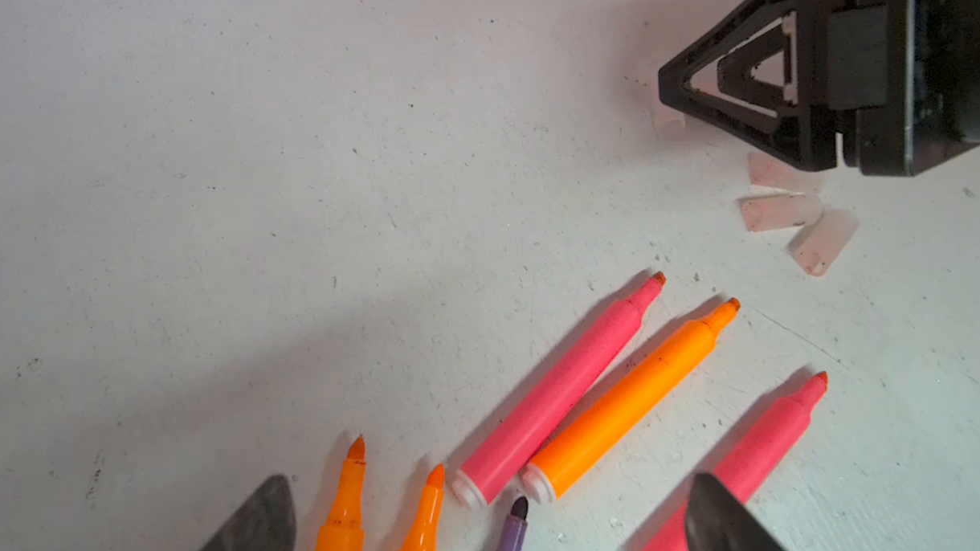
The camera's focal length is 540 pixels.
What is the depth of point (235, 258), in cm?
21.4
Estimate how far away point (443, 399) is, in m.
0.208
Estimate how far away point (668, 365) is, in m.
0.218
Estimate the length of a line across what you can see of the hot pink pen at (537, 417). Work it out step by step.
Real size ≈ 11.7 cm
Edge pixels: (460, 500), (664, 283)
Size in the image = √((664 − 460)² + (500 − 283)²) = 298 px
